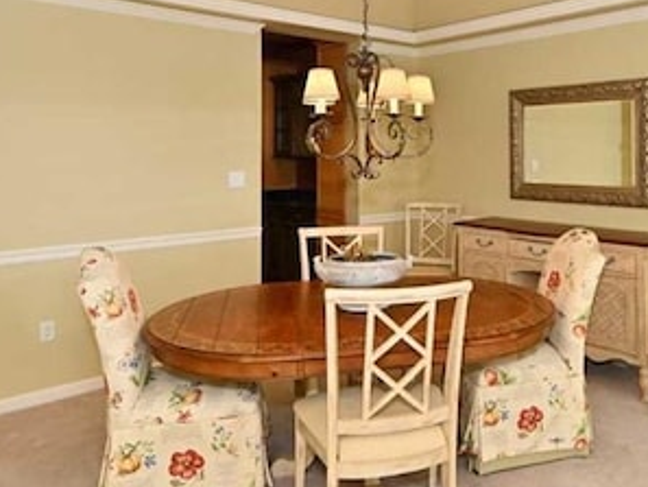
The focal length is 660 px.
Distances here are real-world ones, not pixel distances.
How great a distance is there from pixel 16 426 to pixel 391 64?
3536 mm

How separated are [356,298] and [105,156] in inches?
103

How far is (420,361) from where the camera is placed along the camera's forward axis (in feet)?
7.33

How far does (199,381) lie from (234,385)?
0.14 meters

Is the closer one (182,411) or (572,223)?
(182,411)

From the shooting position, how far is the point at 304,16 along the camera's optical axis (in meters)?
4.46

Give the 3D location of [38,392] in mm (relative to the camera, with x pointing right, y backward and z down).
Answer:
(-1531, -3987, 807)

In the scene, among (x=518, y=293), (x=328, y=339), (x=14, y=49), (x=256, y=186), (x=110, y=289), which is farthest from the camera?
(x=256, y=186)

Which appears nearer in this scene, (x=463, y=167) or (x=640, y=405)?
(x=640, y=405)

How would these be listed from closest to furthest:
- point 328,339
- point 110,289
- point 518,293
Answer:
point 328,339 → point 110,289 → point 518,293

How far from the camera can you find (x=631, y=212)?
392 centimetres

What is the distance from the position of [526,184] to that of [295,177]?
276 cm

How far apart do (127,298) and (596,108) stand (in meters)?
3.05

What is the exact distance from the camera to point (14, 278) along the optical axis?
390 cm

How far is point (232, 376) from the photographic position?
2329mm

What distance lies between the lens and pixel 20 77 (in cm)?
381

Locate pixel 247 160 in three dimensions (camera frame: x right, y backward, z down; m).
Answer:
(-0.50, -4.68, -0.57)

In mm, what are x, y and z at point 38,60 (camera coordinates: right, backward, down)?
(-1509, -3852, -997)

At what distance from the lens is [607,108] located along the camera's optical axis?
4001 millimetres

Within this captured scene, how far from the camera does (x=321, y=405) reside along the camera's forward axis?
99.4 inches

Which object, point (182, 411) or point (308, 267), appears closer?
point (182, 411)

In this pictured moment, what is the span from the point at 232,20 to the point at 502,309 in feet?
9.24

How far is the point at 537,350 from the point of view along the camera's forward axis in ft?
9.53
